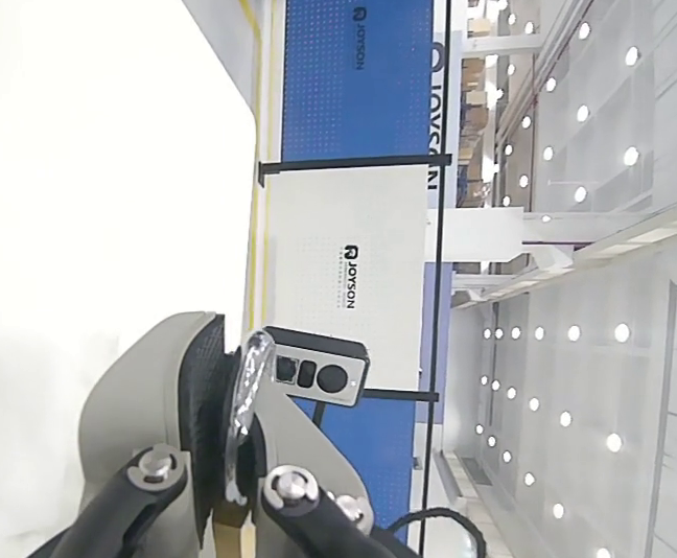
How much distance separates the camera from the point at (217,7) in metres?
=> 2.48 m
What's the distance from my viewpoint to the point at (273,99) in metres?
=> 3.29 m
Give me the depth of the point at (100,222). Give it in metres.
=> 0.33 m
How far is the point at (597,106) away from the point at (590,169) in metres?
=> 0.58 m
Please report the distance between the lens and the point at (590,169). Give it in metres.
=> 5.54 m
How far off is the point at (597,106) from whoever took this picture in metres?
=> 5.48 m
